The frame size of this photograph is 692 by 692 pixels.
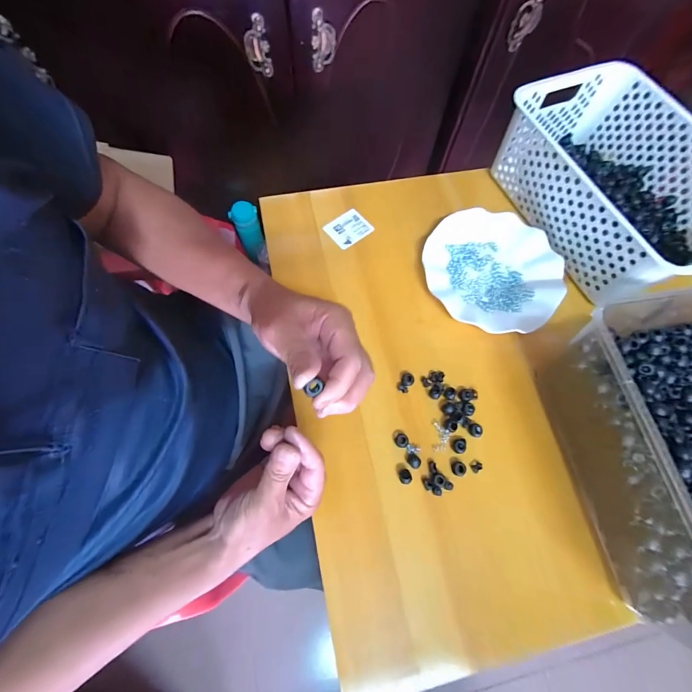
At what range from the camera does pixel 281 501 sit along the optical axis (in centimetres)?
28.1

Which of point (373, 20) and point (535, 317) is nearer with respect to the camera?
point (535, 317)

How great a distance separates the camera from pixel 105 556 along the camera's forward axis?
29.5cm

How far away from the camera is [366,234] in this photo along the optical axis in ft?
1.580

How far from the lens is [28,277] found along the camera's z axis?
18.4cm

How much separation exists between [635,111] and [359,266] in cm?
45.3

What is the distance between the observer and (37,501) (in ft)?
0.632

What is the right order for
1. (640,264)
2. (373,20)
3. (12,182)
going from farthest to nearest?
1. (373,20)
2. (640,264)
3. (12,182)

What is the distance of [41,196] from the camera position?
7.75 inches

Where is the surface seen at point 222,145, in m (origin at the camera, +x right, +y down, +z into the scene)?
(-0.298, -0.484, 0.804)

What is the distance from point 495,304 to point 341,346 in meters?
0.282

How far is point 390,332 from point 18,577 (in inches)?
15.05

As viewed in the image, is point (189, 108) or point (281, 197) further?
point (189, 108)

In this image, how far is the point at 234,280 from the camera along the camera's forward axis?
0.313 meters

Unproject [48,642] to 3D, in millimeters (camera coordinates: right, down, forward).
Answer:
(-227, 226, 254)

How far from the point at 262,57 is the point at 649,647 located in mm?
2016

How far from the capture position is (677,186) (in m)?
0.462

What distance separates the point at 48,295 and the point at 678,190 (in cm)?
71.4

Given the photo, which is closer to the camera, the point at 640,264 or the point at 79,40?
the point at 640,264

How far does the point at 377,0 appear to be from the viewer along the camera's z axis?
1.791 ft

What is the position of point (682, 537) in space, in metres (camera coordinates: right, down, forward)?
(0.285, 0.163, 0.282)

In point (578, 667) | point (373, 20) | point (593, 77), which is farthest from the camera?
point (578, 667)

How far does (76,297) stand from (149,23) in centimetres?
70.0
